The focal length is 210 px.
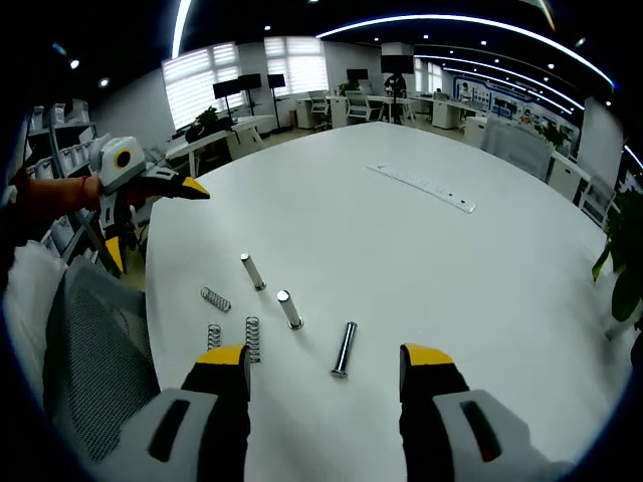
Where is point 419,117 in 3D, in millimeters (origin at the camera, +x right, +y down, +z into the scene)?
(2695, -3743, 4784)

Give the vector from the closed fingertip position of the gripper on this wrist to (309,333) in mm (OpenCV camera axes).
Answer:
(-21, 32, 95)

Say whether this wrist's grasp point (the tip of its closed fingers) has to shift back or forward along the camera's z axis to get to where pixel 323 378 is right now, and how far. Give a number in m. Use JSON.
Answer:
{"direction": "forward", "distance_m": 0.056}

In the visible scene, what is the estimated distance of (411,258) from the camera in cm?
28.4

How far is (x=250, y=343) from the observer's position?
21.0 cm

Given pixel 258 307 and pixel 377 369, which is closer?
pixel 377 369

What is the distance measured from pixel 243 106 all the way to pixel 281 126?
1052mm

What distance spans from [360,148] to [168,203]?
0.670 metres

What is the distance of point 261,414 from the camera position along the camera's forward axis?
15.4 centimetres

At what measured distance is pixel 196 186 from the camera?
0.827ft

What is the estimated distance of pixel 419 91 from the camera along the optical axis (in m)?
4.816

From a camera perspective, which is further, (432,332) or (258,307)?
(258,307)

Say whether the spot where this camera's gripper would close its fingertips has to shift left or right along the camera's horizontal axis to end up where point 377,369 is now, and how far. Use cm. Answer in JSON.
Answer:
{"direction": "right", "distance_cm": 4.8}

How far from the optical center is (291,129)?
14.455ft

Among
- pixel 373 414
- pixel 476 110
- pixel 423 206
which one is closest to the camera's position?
pixel 373 414

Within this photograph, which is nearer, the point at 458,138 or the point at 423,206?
the point at 423,206

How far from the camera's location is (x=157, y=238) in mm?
397

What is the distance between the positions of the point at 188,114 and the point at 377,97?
3590 millimetres

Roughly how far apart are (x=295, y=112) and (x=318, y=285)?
17.022ft

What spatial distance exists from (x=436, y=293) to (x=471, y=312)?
55mm

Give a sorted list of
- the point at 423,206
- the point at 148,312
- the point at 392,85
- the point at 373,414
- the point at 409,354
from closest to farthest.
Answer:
the point at 409,354
the point at 373,414
the point at 148,312
the point at 423,206
the point at 392,85

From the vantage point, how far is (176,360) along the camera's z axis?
19.2 cm

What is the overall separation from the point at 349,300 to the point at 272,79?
16.370 ft

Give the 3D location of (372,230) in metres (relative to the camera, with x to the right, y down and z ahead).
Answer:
(0.076, -0.030, 0.336)

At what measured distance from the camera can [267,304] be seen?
252 mm

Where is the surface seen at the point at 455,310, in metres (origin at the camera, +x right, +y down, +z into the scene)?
(0.158, 0.075, 0.215)

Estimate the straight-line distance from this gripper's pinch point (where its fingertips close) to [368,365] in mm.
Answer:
91
